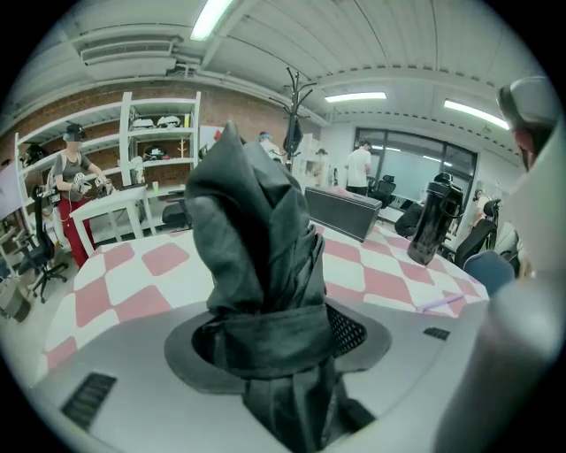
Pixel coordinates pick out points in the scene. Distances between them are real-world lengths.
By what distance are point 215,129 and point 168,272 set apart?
2.337m

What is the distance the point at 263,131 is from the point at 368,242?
349.5 centimetres

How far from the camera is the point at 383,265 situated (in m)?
0.232

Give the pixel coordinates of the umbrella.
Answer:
[257, 240]

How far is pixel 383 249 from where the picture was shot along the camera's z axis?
0.289 m

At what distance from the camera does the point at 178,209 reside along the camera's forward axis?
49.96 inches

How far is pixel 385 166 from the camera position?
10.898 ft

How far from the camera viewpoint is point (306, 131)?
371.7 cm

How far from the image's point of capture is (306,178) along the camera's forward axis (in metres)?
3.730

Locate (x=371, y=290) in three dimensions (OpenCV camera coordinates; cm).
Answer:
(13.9, 9.9, 17.5)

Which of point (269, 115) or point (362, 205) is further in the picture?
point (269, 115)

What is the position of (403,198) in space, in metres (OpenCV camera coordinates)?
(3.595, -0.866, 3.138)

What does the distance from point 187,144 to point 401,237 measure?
293.5cm

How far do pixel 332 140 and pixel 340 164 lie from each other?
92.3cm

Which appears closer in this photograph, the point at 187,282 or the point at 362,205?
the point at 187,282

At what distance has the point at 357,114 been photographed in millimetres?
2976

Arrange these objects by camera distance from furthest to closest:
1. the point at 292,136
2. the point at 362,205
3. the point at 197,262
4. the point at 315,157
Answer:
the point at 315,157 > the point at 292,136 > the point at 362,205 > the point at 197,262

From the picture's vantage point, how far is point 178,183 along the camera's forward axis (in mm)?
2027
